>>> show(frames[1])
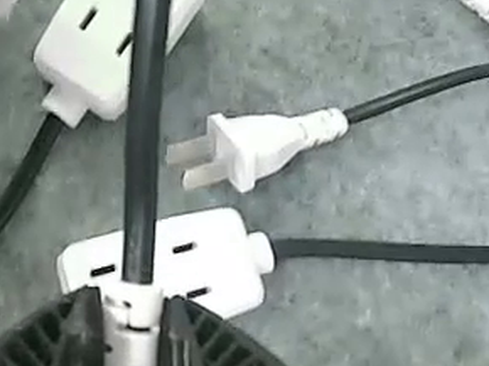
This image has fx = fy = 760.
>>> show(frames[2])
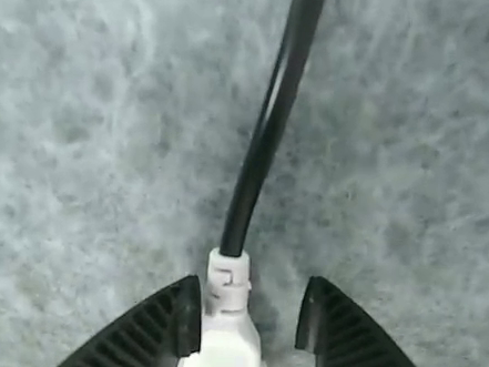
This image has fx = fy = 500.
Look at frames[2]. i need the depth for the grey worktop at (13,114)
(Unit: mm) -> Approximately 115 mm
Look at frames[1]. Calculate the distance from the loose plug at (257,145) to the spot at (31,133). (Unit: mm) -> Approximately 66 mm
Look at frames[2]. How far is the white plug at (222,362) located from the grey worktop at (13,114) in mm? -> Approximately 77 mm
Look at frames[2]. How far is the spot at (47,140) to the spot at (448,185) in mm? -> Approximately 95 mm
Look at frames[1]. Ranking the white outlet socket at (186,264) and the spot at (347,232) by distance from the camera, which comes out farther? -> The spot at (347,232)
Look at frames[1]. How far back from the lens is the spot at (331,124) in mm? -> Approximately 232 mm
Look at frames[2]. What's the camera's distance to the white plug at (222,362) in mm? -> Approximately 124 mm
